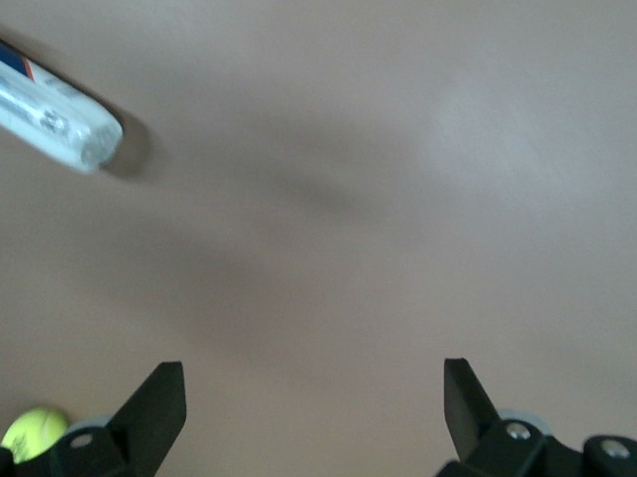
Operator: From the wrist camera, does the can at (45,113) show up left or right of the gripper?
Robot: left
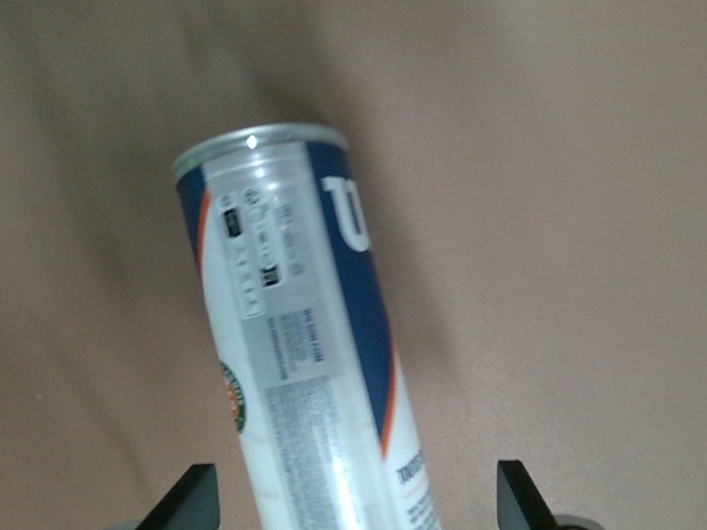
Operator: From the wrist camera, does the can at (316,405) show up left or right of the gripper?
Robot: left
